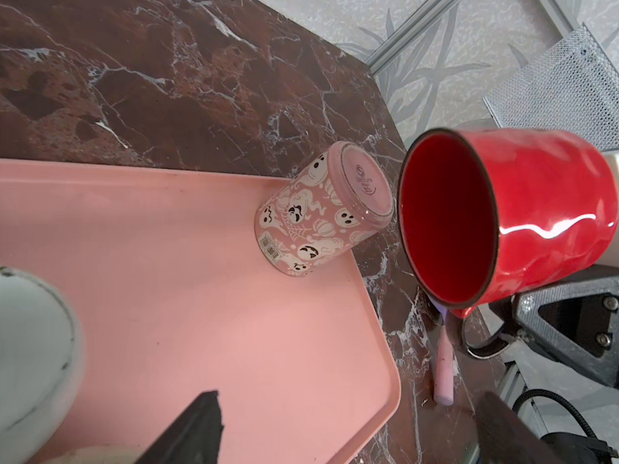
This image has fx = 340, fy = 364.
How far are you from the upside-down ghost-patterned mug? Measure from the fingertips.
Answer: Around 7.9 inches.
